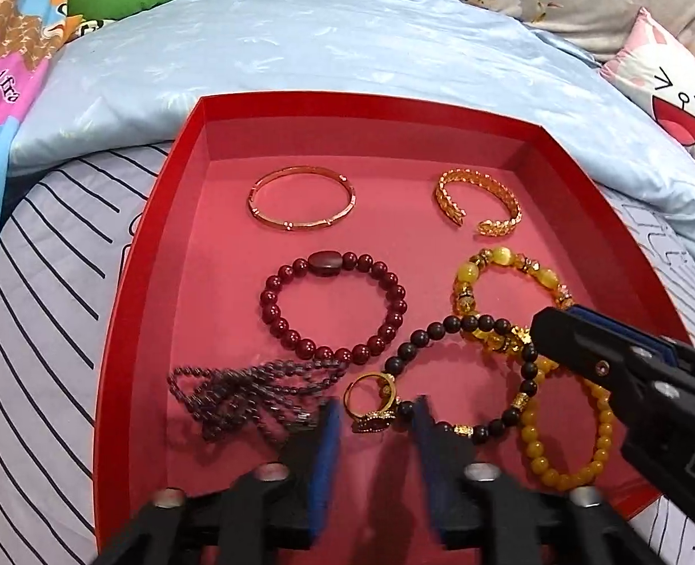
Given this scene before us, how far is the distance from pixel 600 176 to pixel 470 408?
28.1 centimetres

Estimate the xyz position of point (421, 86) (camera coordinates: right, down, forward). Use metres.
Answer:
(0.058, -0.166, 0.259)

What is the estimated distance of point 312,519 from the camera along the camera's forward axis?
0.204ft

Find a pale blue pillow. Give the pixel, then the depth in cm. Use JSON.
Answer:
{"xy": [376, 46], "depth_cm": 31.3}

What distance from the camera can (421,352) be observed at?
14.9 cm

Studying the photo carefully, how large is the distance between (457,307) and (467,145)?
0.443ft

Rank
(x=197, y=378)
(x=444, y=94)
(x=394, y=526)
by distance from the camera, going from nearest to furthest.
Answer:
1. (x=394, y=526)
2. (x=197, y=378)
3. (x=444, y=94)

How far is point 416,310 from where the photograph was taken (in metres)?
0.162

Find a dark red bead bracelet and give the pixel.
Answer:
[328,261]

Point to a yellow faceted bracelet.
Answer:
[467,273]

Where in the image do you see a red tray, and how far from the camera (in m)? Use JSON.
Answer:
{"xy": [148, 263], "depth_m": 0.119}

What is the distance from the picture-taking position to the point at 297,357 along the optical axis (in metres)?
0.141

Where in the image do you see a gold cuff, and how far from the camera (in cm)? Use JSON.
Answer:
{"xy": [513, 206], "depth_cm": 21.6}

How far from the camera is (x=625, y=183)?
27.0cm

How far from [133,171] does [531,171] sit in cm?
29.0

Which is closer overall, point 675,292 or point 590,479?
point 590,479

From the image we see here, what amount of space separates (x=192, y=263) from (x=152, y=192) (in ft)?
0.160

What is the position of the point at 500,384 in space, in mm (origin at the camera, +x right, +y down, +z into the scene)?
(69, 45, 142)

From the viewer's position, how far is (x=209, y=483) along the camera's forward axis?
0.348 ft

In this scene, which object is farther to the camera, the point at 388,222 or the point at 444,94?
the point at 444,94

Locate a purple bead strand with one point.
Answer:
(239,395)

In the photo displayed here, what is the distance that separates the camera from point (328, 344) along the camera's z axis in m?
0.146

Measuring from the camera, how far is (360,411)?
13.0cm
